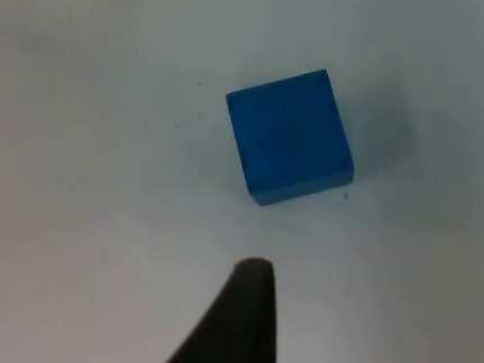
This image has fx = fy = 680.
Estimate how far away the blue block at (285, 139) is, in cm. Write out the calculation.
True span ≈ 4.9 cm
Opposite edges: (237, 151), (343, 125)
Apparent span = √((343 − 237)² + (151 − 125)²) = 109 px
Depth = focal length × true span ÷ apparent span = 680 × 4.9 ÷ 109 = 30.6 cm
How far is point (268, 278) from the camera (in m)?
0.110
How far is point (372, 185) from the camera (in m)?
0.348
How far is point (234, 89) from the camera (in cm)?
36.6
